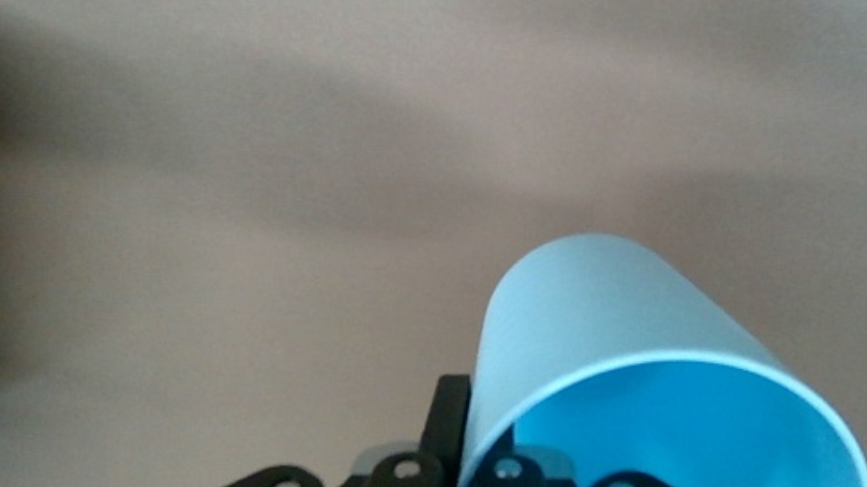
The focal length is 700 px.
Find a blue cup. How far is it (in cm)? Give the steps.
Location: (609, 364)
Endpoints: (468, 418), (832, 410)
Apparent size = √((832 - 468)² + (418 - 410)²) = 364 px
True size ≈ 6.7 cm
Depth = focal length × true size / apparent size = 700 × 6.7 / 364 = 12.9 cm
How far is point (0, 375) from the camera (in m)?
0.346
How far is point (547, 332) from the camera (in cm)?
14.3
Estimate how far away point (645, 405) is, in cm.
20.1
